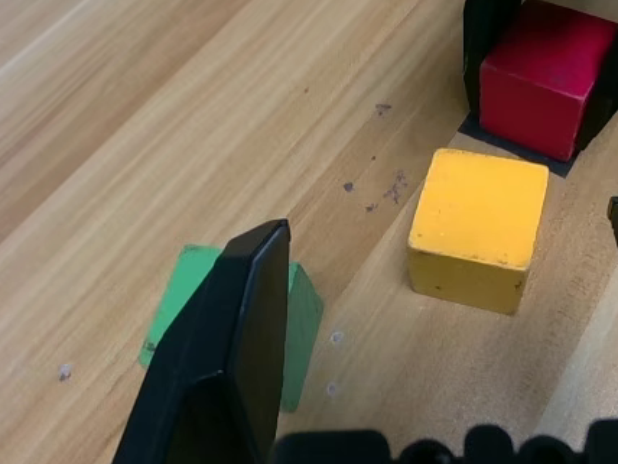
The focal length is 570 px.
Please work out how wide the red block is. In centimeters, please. 4.1
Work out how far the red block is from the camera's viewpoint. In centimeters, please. 20.8
